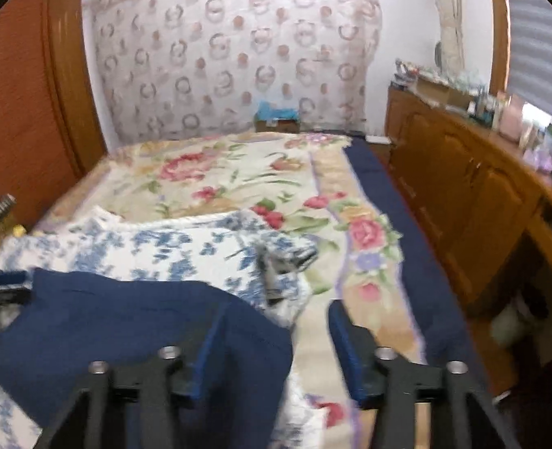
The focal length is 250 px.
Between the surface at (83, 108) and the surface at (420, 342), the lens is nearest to the surface at (420, 342).
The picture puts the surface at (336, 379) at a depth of 0.36 m.
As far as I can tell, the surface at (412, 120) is 1.36 m from the camera.
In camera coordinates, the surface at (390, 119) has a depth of 1.72 m.
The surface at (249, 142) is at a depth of 1.21 m.
